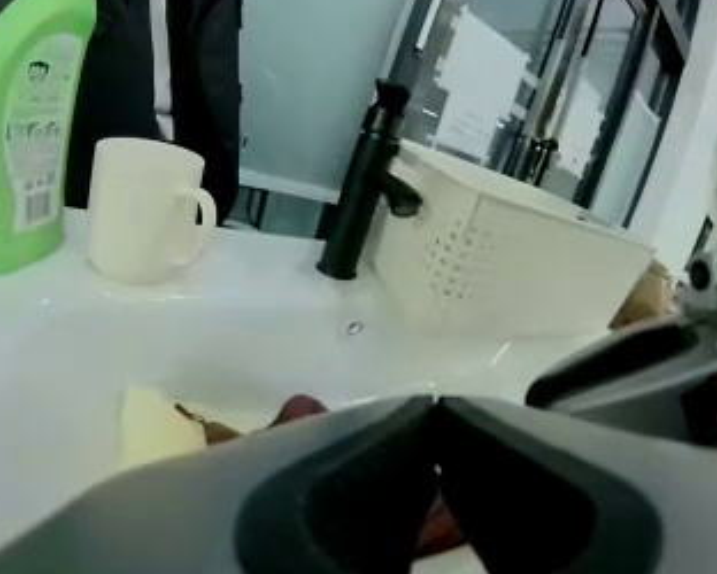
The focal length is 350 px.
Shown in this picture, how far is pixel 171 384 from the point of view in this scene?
28.2 cm

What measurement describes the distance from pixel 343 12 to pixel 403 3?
237mm

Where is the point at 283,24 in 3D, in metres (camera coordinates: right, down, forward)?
(-0.264, -0.780, 0.881)

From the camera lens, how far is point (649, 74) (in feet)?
5.952

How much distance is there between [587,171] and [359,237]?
2.253 meters

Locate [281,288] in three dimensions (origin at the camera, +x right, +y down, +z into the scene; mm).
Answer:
(-71, 2, 326)

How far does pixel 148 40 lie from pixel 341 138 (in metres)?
0.847

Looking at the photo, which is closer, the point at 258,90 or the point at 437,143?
the point at 258,90

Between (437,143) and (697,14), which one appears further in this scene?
(697,14)

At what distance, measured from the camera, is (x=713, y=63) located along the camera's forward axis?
1.588 metres

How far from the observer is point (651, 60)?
174.8 centimetres

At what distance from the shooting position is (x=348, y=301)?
0.345m

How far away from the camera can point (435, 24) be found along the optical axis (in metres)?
0.962

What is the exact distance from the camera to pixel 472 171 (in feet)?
1.589

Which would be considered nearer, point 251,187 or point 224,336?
point 224,336

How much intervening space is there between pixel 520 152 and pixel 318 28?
3.647ft

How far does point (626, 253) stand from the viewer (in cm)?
32.3

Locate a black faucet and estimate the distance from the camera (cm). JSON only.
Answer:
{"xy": [361, 177], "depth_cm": 32.9}
